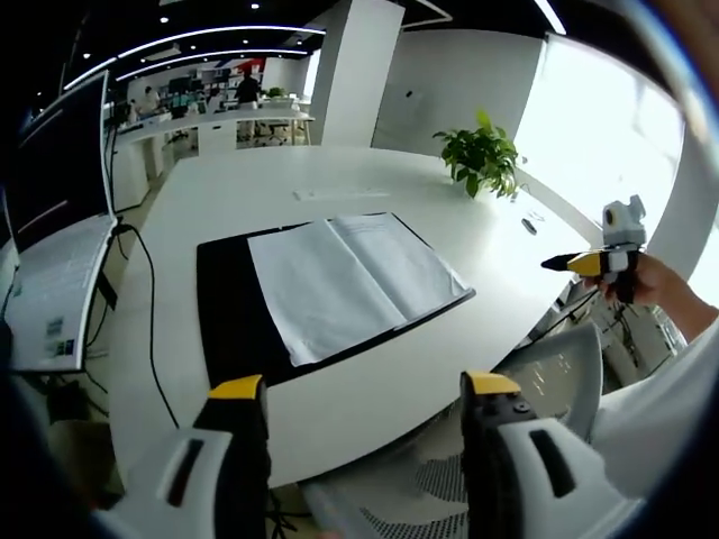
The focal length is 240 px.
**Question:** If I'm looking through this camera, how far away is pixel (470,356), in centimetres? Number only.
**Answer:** 33.6

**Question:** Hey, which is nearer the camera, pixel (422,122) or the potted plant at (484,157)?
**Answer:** potted plant at (484,157)

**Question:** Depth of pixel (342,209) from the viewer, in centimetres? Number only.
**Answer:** 60.3

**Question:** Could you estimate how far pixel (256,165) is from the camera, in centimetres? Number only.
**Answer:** 76.1

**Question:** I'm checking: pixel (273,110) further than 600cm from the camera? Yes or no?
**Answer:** no

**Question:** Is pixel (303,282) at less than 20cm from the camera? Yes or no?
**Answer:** no

